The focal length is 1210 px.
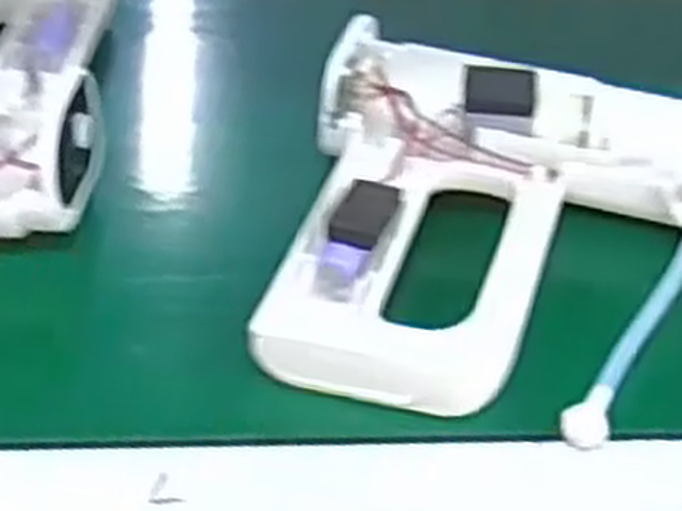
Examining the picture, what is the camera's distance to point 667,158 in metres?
0.494

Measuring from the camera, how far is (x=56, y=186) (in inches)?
17.85

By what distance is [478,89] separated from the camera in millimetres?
502

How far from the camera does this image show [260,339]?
0.422 m

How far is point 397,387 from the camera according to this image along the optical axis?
1.399ft

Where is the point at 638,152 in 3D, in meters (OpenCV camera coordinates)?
(0.121, -0.043, 0.497)

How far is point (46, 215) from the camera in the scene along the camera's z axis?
17.99 inches

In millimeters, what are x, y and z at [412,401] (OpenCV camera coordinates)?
(24, 50, 427)

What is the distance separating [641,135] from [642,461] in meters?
0.131

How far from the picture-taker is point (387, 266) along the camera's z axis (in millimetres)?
447

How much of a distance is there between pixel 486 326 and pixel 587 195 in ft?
0.286

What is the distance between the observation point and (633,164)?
49.3 centimetres

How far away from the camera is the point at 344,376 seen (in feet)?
1.396

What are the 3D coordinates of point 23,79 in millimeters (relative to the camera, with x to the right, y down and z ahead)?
(-139, -78, 523)
